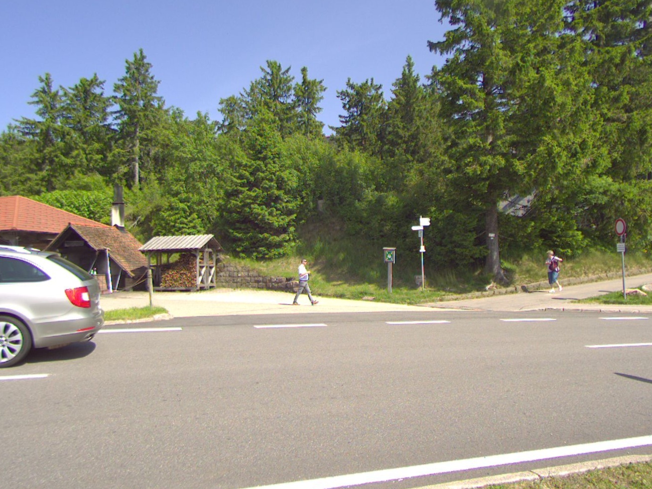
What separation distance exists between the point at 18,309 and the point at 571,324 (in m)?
9.85

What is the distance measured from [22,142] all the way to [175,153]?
134ft

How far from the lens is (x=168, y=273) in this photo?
1003 inches

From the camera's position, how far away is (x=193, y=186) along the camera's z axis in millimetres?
35386

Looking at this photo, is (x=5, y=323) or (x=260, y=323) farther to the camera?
(x=260, y=323)

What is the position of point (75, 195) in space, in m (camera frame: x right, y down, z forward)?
(-20.68, -3.91, 39.58)

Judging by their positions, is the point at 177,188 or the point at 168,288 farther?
the point at 177,188

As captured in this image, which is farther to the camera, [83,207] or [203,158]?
[83,207]

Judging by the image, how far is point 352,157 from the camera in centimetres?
3100

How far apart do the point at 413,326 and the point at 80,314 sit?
19.8 ft

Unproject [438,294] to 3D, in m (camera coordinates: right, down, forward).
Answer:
(4.65, 1.99, 20.58)

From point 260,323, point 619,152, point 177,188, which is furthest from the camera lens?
point 177,188

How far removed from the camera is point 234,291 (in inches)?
924

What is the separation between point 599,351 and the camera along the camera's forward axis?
752 centimetres

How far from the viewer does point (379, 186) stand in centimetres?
3259

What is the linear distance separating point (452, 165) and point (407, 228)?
5043mm

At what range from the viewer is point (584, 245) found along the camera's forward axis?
25.8 m

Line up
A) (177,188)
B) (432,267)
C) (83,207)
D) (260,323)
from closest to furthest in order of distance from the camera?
1. (260,323)
2. (432,267)
3. (177,188)
4. (83,207)

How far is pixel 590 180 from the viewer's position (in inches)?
887

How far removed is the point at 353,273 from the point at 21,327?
1945cm

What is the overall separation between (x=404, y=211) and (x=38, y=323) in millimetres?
23357

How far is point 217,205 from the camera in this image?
31342 millimetres

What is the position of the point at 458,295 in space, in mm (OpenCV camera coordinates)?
(5503, 2057, 20771)
